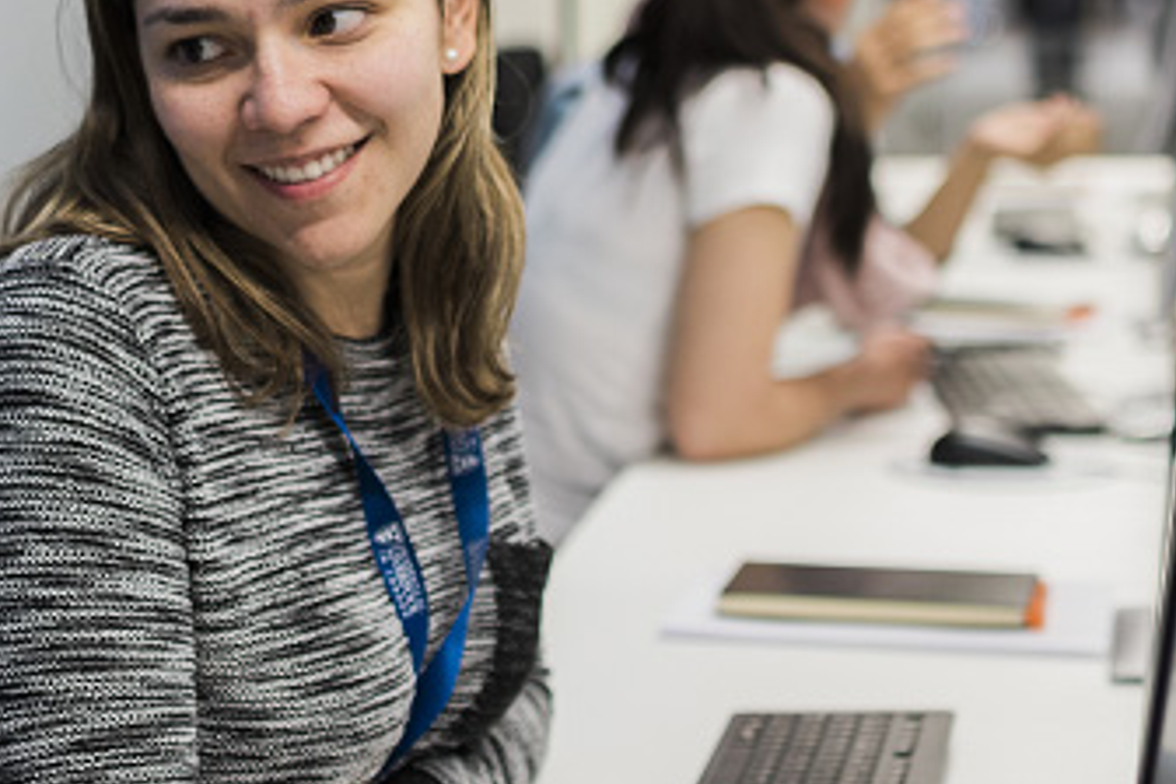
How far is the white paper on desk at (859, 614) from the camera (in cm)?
186.8
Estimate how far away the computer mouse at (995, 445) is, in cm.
240.0
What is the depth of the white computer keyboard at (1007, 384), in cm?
273.6
